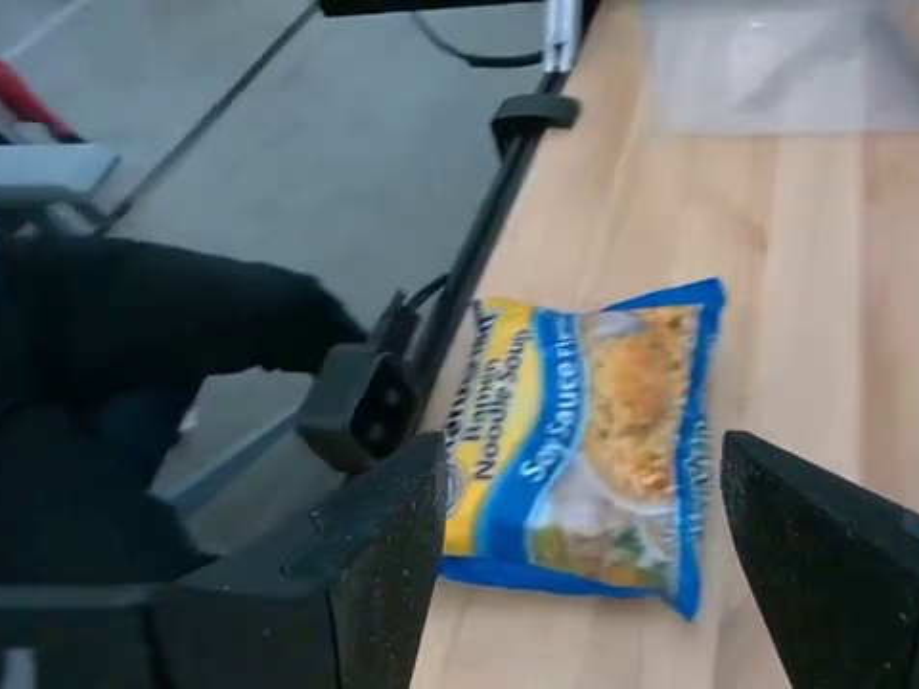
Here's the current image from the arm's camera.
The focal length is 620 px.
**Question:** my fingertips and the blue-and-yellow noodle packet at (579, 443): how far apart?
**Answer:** I'd put it at 128 millimetres.

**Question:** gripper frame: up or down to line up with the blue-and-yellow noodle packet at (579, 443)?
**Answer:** It's down.

